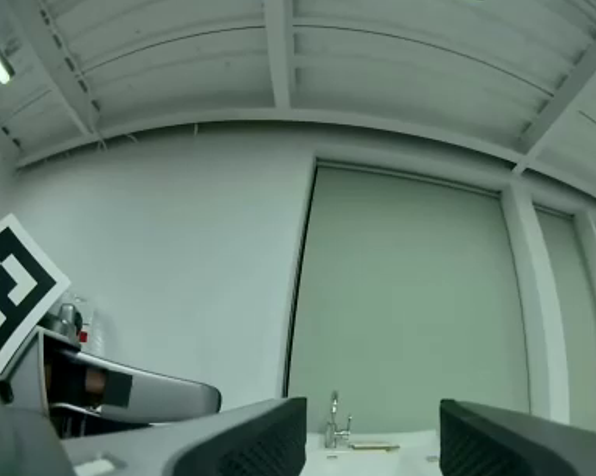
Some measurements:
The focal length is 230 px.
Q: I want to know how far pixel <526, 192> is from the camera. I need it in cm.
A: 134.5 centimetres.
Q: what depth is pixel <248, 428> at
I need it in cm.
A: 6.1 centimetres.
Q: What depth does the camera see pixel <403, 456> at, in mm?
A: 619 millimetres.
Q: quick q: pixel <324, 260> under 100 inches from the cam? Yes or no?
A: Yes.
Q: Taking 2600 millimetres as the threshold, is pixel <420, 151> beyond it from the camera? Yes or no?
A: No.
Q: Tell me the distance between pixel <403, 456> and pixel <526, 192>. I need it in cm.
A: 205.6 centimetres.
